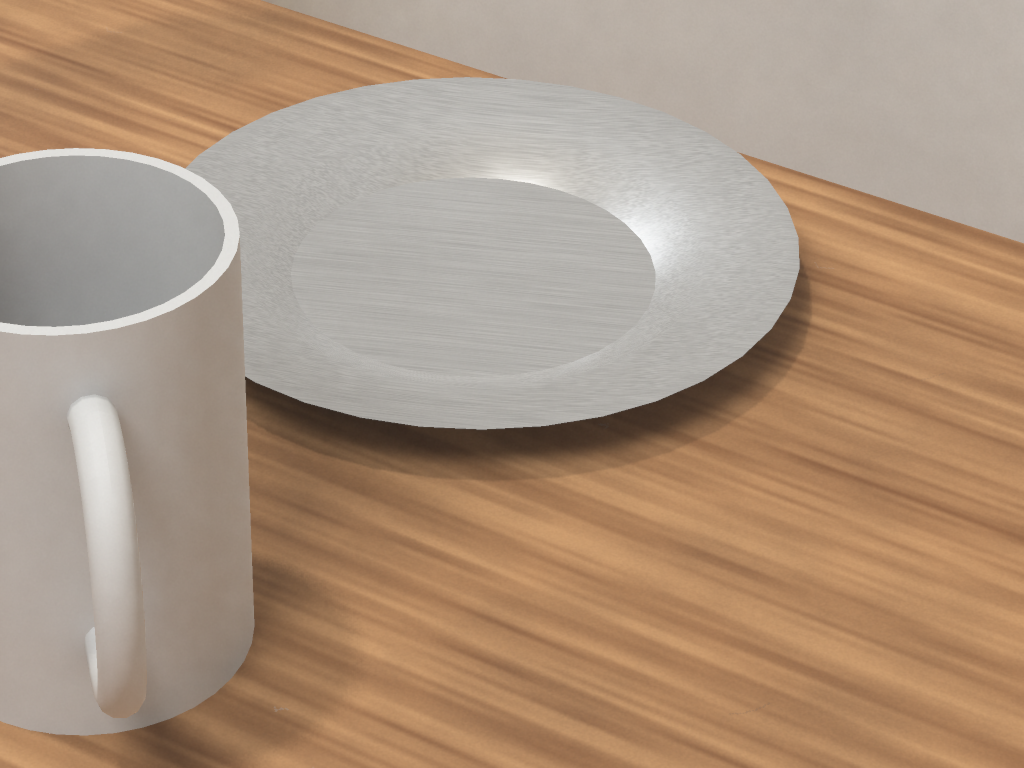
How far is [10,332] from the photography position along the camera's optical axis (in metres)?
0.60

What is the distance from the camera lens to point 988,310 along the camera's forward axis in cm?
80.4

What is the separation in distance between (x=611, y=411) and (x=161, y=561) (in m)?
0.14

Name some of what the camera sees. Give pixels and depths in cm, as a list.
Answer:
- mug [115, 434]: 60.2 cm

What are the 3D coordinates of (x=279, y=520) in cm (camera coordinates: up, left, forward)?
(-3.2, 5.4, 72.6)

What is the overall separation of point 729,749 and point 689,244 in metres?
0.19

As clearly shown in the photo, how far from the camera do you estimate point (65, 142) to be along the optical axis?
86.4 cm

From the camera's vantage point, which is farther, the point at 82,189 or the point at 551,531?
the point at 551,531

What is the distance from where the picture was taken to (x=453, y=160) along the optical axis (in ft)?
2.78

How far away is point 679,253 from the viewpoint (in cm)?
81.0

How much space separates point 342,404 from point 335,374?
17mm

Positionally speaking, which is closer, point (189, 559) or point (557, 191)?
point (189, 559)

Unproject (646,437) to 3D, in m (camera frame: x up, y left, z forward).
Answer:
(-0.013, -0.033, 0.756)

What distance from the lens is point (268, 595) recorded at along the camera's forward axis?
0.70 metres

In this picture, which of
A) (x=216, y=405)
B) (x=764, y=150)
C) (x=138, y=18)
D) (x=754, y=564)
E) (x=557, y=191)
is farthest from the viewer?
(x=764, y=150)

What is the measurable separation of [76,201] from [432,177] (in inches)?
7.59

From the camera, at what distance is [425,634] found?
0.69 m

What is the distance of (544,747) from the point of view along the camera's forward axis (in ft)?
2.18
